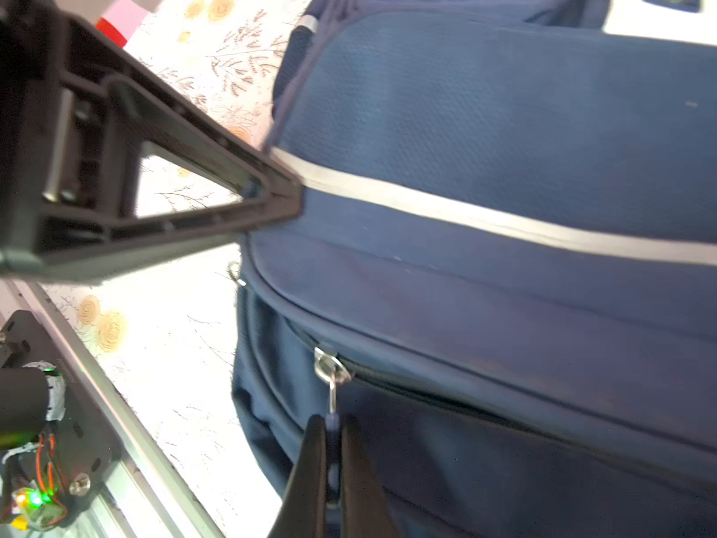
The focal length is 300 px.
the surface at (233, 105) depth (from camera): 300 millimeters.
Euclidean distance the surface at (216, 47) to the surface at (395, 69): 316 millimeters.
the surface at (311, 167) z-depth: 111 millimeters.
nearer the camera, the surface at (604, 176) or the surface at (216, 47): The surface at (604, 176).
